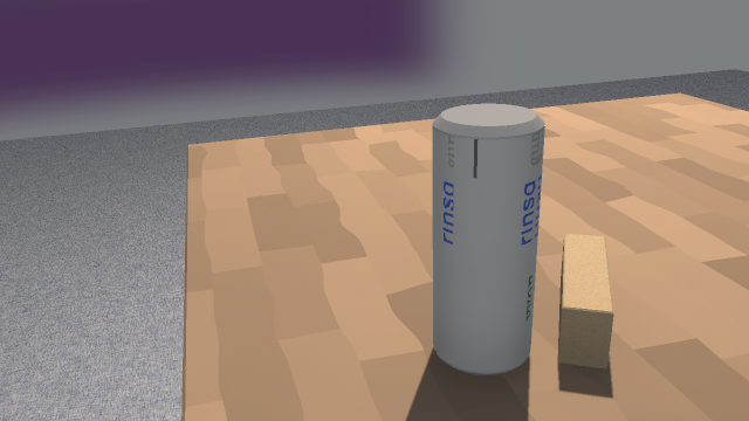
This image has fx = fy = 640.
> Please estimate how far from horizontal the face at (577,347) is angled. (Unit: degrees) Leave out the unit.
90
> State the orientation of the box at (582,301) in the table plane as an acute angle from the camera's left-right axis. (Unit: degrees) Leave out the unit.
74
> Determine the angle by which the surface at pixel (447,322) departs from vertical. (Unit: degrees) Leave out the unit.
0
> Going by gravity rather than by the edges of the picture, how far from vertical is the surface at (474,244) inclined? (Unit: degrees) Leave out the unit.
0
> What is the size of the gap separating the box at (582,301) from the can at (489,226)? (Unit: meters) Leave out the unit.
0.014
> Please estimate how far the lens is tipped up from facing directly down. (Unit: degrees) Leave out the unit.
68
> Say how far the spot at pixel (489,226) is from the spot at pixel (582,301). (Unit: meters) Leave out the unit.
0.076
